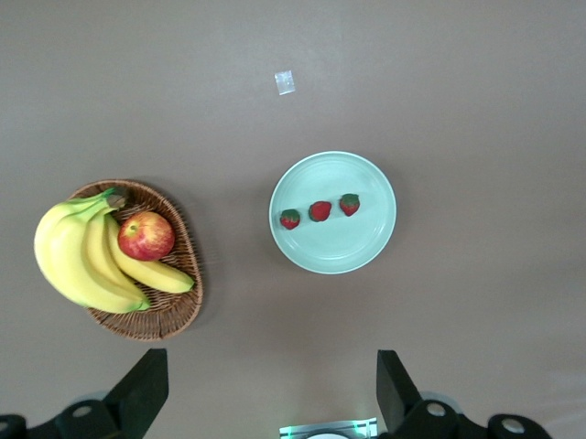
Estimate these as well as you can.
**Question:** narrower than 90 mm, the plate seen at (336, 246)?
**Answer:** nope

**Question:** how far apart the strawberry seen at (349, 201) and the red-yellow apple seen at (145, 235)
**Answer:** About 306 mm apart.

**Question:** What's the camera's distance to the brown wicker basket seen at (171, 313)?
**Answer:** 610 mm or so.

**Question:** How far apart, point to point, are the brown wicker basket seen at (171, 313) and the plate seen at (336, 246)?
**Answer:** Just about 305 mm.

**Question:** The red-yellow apple seen at (145, 235) less wide than 100 mm?
**Answer:** yep

